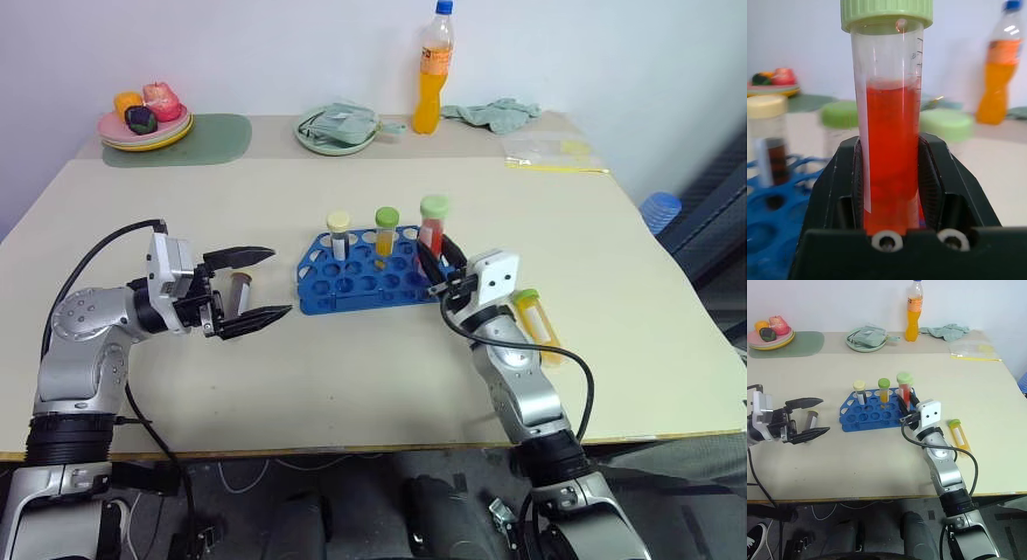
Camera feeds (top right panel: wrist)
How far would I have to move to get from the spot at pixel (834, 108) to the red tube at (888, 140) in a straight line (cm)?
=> The spot at pixel (834, 108) and the red tube at (888, 140) sit about 12.2cm from each other.
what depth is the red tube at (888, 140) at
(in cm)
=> The red tube at (888, 140) lies at roughly 8.7cm from the camera.
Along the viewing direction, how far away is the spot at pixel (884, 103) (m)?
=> Looking through the camera, the spot at pixel (884, 103) is about 0.084m away.
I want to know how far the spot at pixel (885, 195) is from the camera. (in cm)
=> The camera sees the spot at pixel (885, 195) at a depth of 9.4cm.
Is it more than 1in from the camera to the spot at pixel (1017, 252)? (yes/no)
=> Yes
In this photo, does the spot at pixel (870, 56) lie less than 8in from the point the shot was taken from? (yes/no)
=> Yes
